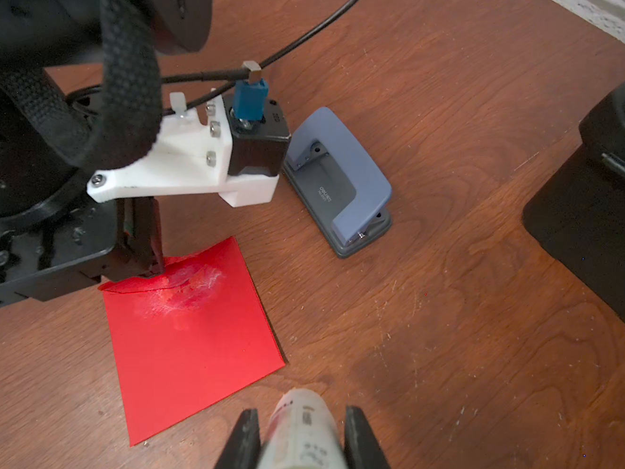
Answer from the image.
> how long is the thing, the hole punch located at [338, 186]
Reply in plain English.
I'd say 10.9 cm.
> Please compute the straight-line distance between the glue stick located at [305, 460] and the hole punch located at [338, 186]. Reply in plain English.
It's about 23.3 cm.
